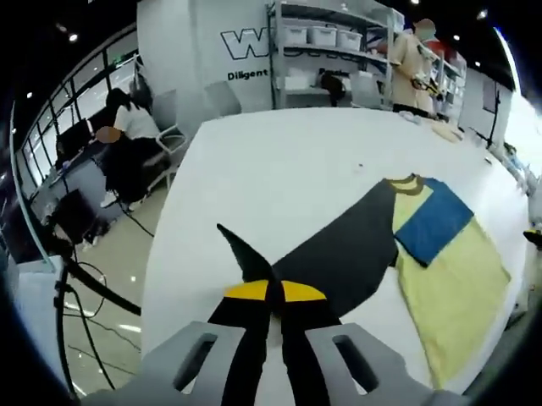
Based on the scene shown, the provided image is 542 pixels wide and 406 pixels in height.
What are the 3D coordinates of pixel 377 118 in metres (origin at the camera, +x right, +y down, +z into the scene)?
(0.529, -0.438, 0.750)

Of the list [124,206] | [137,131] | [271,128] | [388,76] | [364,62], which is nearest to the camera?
[271,128]

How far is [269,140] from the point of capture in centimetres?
54.4

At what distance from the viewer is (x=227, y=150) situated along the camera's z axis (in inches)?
20.38

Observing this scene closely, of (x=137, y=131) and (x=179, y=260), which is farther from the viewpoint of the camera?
(x=137, y=131)

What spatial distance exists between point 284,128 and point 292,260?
0.52 meters

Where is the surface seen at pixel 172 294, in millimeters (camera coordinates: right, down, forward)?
(-151, 135, 208)

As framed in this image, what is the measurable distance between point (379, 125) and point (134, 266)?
184.4 centimetres

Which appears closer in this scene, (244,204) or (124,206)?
(244,204)

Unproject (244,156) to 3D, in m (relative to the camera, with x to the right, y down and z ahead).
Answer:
(-0.084, -0.126, 0.475)

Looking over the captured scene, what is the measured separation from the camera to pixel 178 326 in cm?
17.4

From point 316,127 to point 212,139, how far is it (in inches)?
15.25

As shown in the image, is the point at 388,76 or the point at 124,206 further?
the point at 388,76

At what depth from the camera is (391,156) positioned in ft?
1.48

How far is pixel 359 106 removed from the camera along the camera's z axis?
1.53 m

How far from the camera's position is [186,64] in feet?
4.64

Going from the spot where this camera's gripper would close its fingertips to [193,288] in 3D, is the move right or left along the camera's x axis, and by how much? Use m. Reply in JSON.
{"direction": "left", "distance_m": 0.114}

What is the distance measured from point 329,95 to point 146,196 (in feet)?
7.70

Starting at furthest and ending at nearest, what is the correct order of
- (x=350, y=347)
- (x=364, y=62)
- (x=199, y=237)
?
(x=364, y=62) > (x=199, y=237) > (x=350, y=347)

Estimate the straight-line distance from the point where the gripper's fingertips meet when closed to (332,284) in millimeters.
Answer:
125

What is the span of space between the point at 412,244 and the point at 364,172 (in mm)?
219

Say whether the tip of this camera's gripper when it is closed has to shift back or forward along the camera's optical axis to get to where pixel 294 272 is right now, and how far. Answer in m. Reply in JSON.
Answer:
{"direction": "forward", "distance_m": 0.100}

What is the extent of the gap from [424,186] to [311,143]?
1.152ft

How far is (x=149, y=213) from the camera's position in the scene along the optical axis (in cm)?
142.4

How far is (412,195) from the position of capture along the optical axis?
1.044 ft

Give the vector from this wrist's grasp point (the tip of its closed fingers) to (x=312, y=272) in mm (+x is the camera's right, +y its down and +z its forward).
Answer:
(51, 41, 98)

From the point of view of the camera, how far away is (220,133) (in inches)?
25.06
